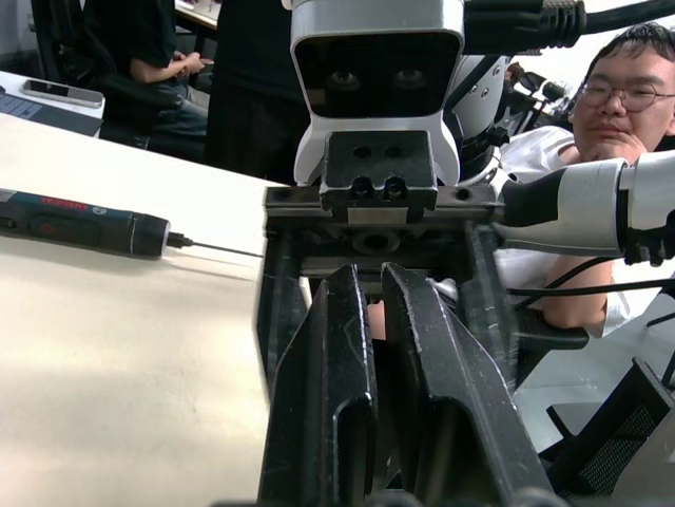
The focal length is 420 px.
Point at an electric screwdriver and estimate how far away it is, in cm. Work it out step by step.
Position in the image: (74, 222)
Edges: (125, 253), (132, 211)
Apparent size = sqrt((132 - 125)^2 + (253 - 211)^2) = 43 px
Actual size ≈ 3.8 cm
Distance from the camera = focal length * actual size / apparent size = 420 * 3.8 / 43 = 37.1 cm
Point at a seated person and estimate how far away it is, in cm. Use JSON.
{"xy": [596, 100], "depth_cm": 81.1}
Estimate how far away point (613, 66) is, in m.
0.787
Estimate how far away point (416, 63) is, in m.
0.106
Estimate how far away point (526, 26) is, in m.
0.117
